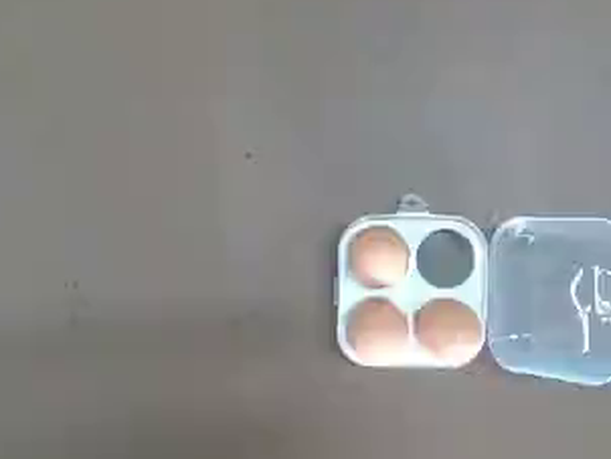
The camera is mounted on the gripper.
After rotating the photo 90 degrees counterclockwise, is the lid lower or higher than the brown egg near (448, 326)? Format: JSON
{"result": "higher"}
Is a rightward sweep from the image centre the one that risks meeting the lid? Format: JSON
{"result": "yes"}
With the lid in the right hand and the brown egg near (448, 326) in the left, each pinched across its width, which hand has the larger gap between its fingers, right arm or left arm? Format: JSON
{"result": "right arm"}
Suppose you set the lid and the brown egg near (448, 326) one over the other. Which one could fully conceal the other beneath it, the brown egg near (448, 326) or the lid? Format: JSON
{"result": "the lid"}
Where should a robot be, left or right of the brown egg near (448, 326), to pull it away from the side edge of the picture it's nearest? Format: JSON
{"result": "left"}
